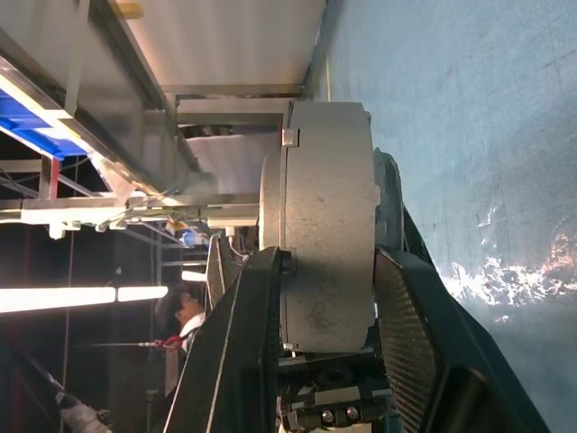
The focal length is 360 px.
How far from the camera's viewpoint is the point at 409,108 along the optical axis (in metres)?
0.329

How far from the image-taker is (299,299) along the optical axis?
10.0cm

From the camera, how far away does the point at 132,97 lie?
829 mm

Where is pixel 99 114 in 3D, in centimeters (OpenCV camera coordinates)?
(-32.6, -18.2, 62.0)

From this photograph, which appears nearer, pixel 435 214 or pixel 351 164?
pixel 351 164

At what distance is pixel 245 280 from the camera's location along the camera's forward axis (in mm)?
77

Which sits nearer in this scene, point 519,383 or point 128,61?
point 519,383

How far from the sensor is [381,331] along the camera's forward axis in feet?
0.292

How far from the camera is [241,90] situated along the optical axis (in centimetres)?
102.0

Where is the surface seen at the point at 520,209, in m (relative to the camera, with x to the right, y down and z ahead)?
(0.129, -0.004, 0.193)

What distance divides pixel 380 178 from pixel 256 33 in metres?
0.810

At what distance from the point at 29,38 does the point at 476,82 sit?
0.492 m

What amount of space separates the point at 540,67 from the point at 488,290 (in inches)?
5.13

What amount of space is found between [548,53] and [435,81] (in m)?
0.112

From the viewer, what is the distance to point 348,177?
97 millimetres

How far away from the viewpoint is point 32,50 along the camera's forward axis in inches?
16.68

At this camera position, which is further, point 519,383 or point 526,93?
point 526,93
